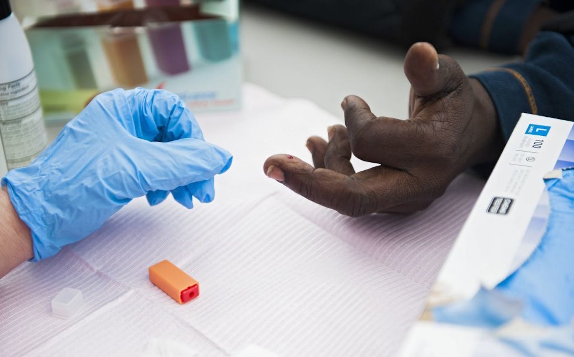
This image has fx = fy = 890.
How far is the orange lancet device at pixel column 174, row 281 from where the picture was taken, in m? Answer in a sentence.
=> The camera is separated from the orange lancet device at pixel column 174, row 281 by 0.643 metres.
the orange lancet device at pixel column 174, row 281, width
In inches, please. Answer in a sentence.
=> In reality, the orange lancet device at pixel column 174, row 281 is 0.8 inches wide.
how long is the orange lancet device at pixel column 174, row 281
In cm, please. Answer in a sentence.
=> The actual length of the orange lancet device at pixel column 174, row 281 is close to 4.0 centimetres.
